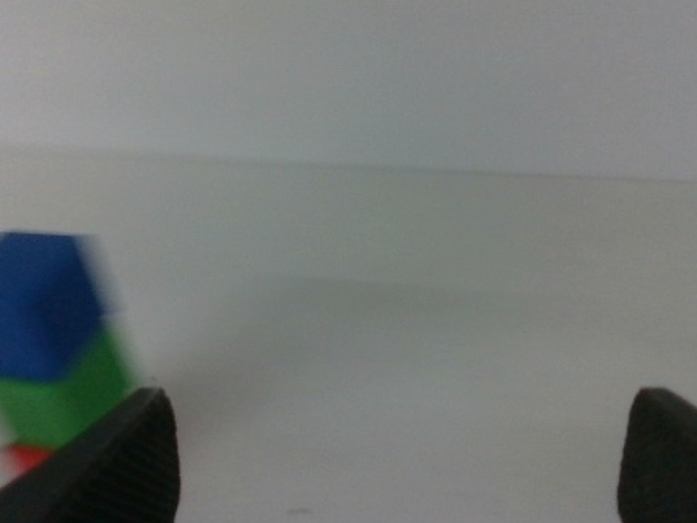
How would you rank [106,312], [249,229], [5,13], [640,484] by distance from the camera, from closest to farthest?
[640,484] → [106,312] → [249,229] → [5,13]

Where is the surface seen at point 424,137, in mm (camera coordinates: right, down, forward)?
(65, -106, 626)

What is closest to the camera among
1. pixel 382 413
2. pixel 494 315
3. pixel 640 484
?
pixel 640 484

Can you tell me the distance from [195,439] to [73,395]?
90mm

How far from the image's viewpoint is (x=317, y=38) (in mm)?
589

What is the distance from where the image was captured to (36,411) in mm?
367

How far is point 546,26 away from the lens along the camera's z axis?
0.544 meters

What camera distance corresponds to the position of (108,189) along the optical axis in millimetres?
649

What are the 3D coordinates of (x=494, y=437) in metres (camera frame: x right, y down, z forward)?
(0.083, 0.100, 0.417)

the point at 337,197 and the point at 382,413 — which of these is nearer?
the point at 382,413

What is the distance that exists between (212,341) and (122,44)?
0.299 m

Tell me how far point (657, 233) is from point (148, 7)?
17.43 inches

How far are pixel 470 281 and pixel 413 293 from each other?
42 mm

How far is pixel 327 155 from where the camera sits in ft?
2.167

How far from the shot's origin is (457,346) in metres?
0.474

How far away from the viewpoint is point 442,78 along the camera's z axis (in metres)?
0.589

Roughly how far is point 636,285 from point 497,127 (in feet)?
0.586

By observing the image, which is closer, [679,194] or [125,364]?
[125,364]

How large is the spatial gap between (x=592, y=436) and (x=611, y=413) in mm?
21

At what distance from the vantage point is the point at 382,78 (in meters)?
0.599

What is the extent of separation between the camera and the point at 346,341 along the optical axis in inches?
19.12

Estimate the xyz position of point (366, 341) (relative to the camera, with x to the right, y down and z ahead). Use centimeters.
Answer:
(1.2, 5.3, 48.4)
